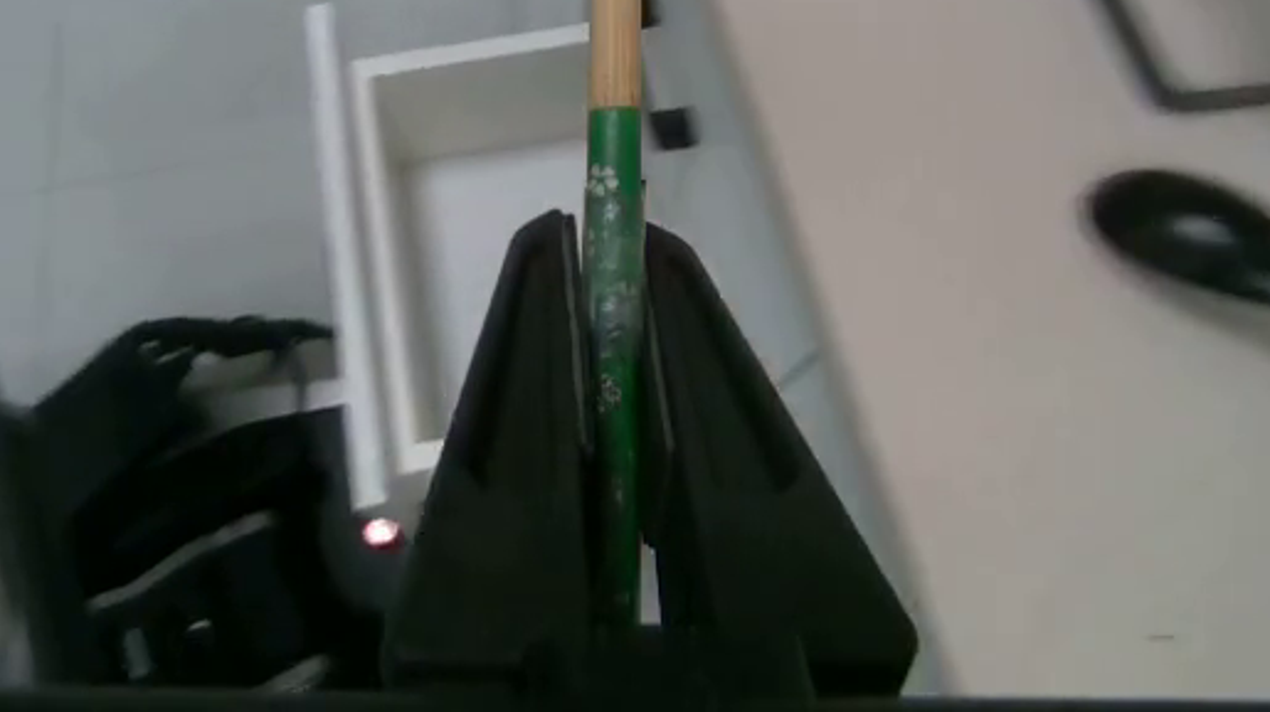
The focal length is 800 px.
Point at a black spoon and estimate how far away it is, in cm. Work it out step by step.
Location: (1175, 222)
Edge pixels: (1201, 285), (1232, 192)
Size in the image = √((1232 - 1201)² + (285 - 192)²) = 98 px
True size ≈ 3.1 cm
Depth = focal length × true size / size in the image = 800 × 3.1 / 98 = 25.3 cm
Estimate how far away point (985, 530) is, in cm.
24.4
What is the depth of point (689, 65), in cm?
36.4
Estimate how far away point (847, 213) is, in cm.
28.3
